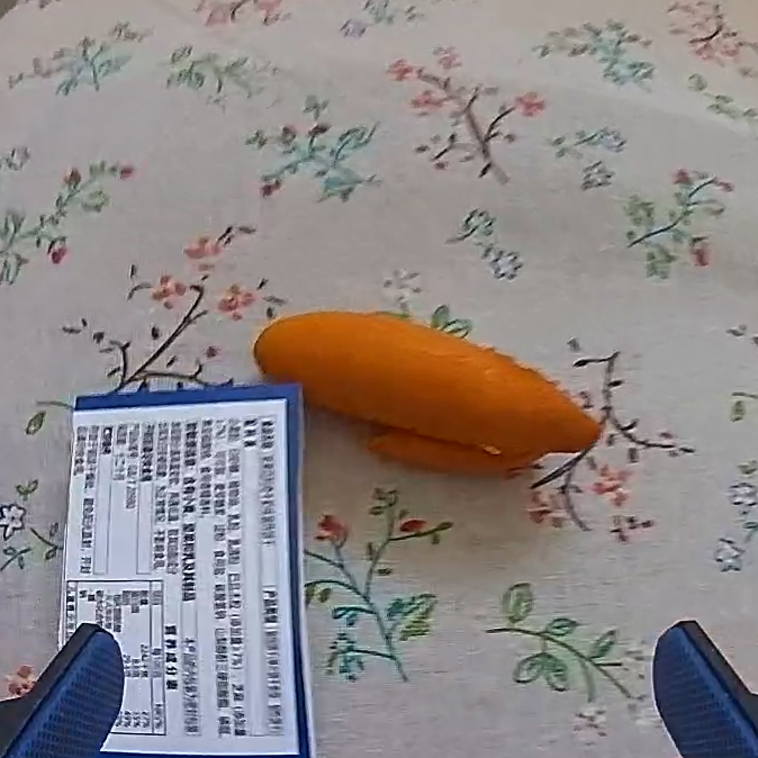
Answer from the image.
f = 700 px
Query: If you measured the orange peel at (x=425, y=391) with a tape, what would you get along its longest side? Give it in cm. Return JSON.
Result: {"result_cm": 8.4}
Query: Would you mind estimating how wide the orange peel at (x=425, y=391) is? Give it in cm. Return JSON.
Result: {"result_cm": 3.4}
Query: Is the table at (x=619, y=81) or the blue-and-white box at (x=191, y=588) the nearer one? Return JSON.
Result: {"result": "blue-and-white box"}
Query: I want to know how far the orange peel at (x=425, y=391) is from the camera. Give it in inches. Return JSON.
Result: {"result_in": 6.2}
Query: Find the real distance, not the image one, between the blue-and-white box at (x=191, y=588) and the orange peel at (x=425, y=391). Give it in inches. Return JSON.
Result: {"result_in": 2.7}
